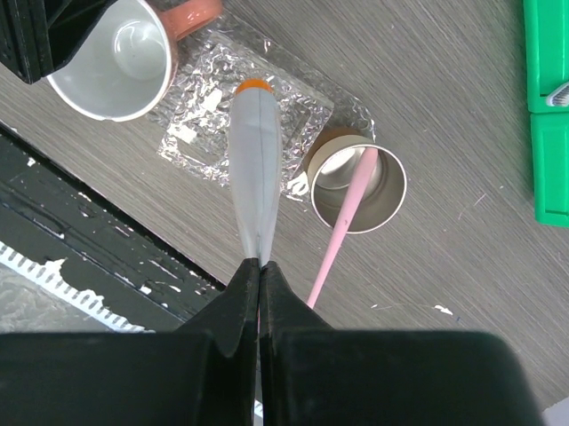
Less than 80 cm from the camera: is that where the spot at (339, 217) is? Yes.
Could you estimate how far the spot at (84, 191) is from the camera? 37.9 cm.
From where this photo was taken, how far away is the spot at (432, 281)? 46.8 cm.
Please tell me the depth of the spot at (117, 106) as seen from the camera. 26.1 cm.
